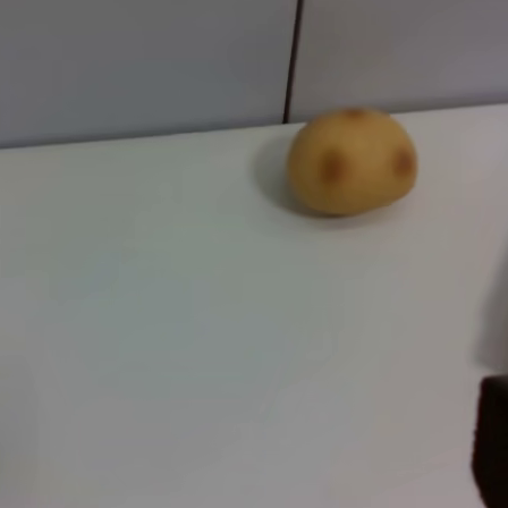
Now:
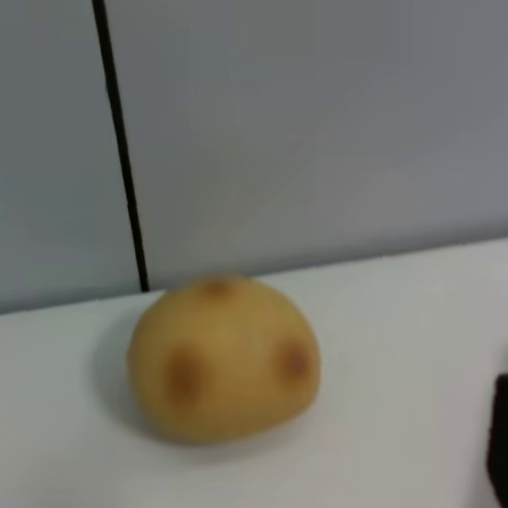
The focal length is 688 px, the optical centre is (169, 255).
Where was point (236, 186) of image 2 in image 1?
[399, 88]
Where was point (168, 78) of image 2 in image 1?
[367, 4]
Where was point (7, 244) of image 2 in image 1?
[224, 120]
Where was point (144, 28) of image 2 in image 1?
out of view
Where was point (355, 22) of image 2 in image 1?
out of view
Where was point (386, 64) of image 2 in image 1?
out of view
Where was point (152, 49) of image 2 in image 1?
out of view
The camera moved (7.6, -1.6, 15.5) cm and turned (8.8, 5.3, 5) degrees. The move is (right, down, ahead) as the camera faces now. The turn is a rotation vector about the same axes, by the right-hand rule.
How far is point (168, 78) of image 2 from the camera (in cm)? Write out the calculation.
In image 1: (367, 4)
Lens distortion: small
Corrected for the turn = (367, 4) rotated by (-8.8, -5.3, -5) degrees = (276, 110)
Disparity in x = 276 - 168 = 108 px
Pixels from centre = 276 - 169 = 107 px
Depth = (focal length * move right - pixels from centre * move ahead) / disparity = (688 * 7.6 - 107 * 15.5) / 108 = (5228.8 - 1658.5) / 108 = 3570.3 / 108 = 33.1 cm
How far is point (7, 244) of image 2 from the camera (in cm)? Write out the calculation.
In image 1: (224, 120)
Lens distortion: small
Corrected for the turn = (224, 120) rotated by (-8.8, -5.3, -5) degrees = (153, 226)
Disparity in x = 153 - 7 = 146 px
Pixels from centre = 153 - 169 = -16 px
Depth = (focal length * move right - pixels from centre * move ahead) / disparity = (688 * 7.6 - (-16) * 15.5) / 146 = (5228.8 - (-248)) / 146 = 5476.8 / 146 = 37.5 cm
